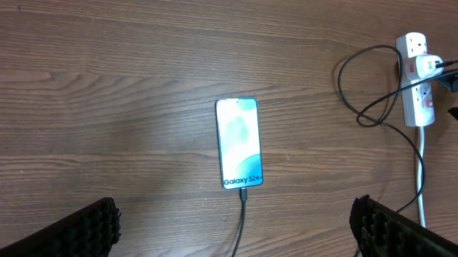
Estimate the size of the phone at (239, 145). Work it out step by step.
Physical span ~ 15.7 cm
Edge pixels: (236, 98), (243, 187)
Apparent span = sqrt((243 - 236)**2 + (187 - 98)**2) = 89 px
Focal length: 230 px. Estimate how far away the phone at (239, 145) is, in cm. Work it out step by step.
Distance = focal length * physical span / apparent span = 230 * 15.7 / 89 = 40.6 cm
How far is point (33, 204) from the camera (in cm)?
33.3
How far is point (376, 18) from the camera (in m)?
0.510
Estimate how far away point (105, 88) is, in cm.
36.2
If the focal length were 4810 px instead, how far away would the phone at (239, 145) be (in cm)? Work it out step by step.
Distance = focal length * physical span / apparent span = 4810 * 15.7 / 89 = 848.5 cm
